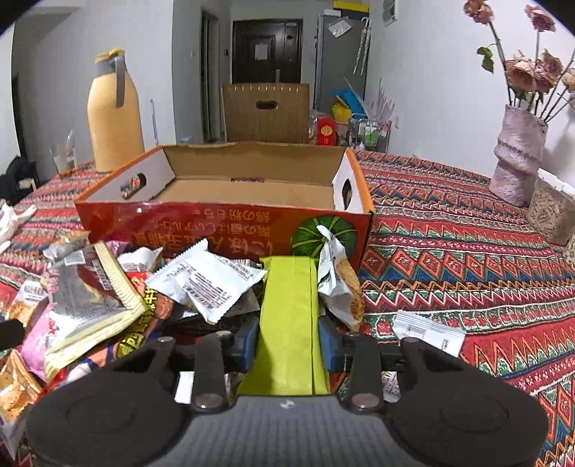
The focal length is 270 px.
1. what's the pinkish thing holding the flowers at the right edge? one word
vase
2. Is the point at 249,72 at a shallower depth than the lime green packet seen at 288,323?
No
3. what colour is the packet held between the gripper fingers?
lime green
4. Along the viewing direction, how far away is the brown carton seen at 266,111? I need it in centimeters. Leave out the unit.
103.3
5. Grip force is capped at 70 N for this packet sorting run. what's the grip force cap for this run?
70 N
6. Estimate how far from the lens the patterned tablecloth seen at 467,252 is. I need it in centimeters. Leave out the unit.
29.8
7. distance from camera to the point at 486,364? I need it in centimeters. Leave out the unit.
16.6
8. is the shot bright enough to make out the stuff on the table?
Yes, it's well lit and the items on the table are easy to make out.
